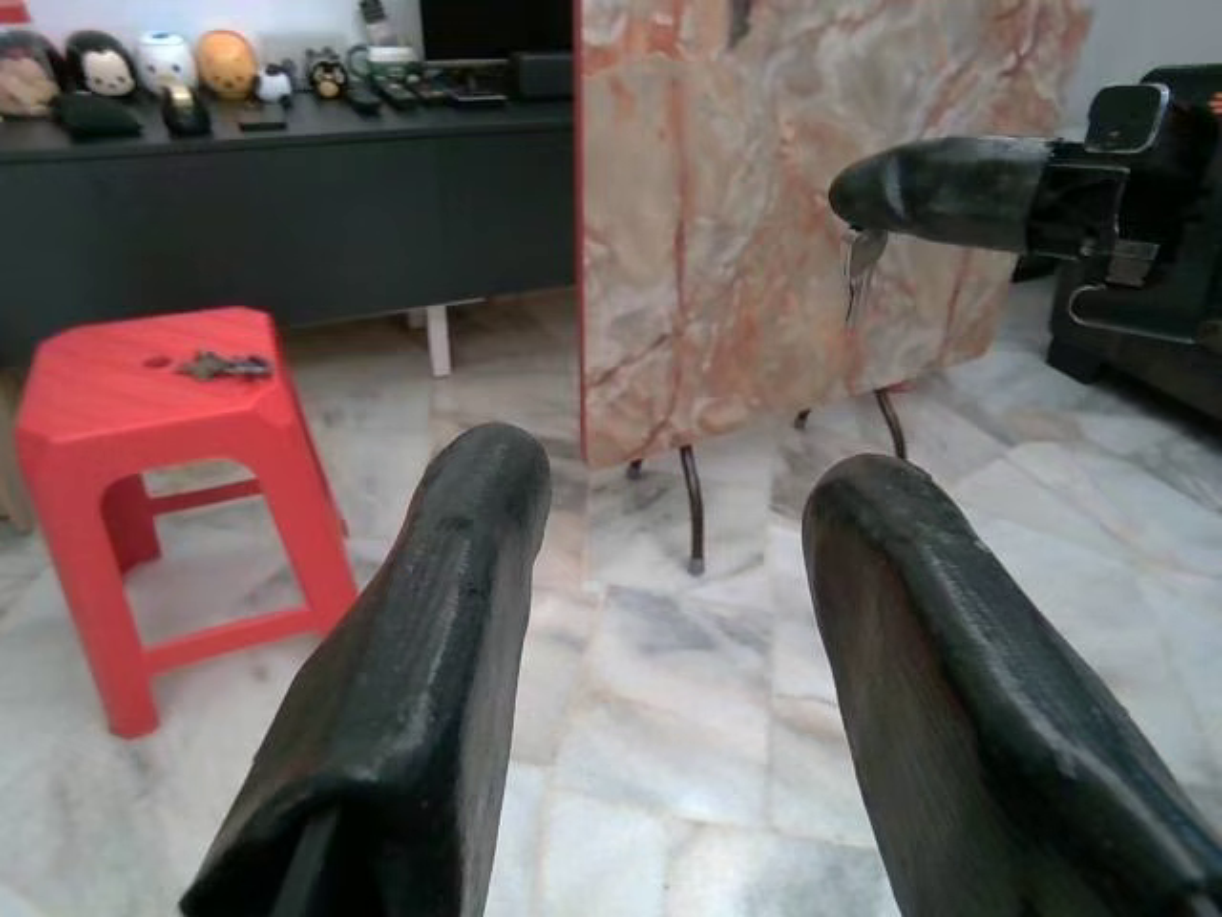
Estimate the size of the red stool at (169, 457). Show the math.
True size ≈ 42.8 cm
Endpoints: (123, 322), (234, 648)
Size in pixels = √((234 − 123)² + (648 − 322)²) = 344 px
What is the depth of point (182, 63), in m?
1.359
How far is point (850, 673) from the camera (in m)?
0.090
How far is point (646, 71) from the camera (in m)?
0.843
